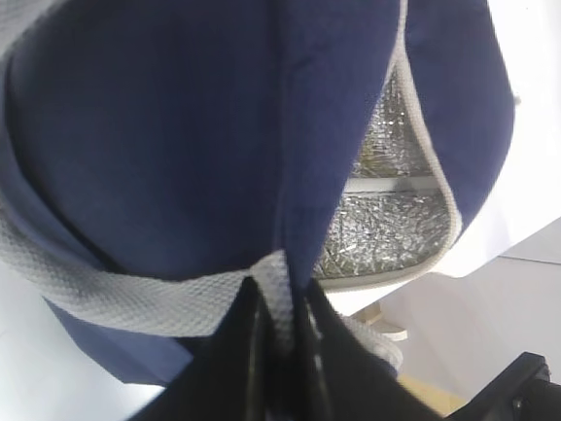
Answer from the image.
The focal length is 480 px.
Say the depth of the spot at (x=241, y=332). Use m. About 0.090m
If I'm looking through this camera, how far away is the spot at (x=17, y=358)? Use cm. About 24.6cm
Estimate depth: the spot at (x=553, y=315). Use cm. About 105.7cm
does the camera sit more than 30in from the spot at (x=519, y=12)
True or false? False
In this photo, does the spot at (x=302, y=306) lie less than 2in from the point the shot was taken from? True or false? False
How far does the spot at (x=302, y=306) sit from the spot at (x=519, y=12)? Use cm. About 54.9cm
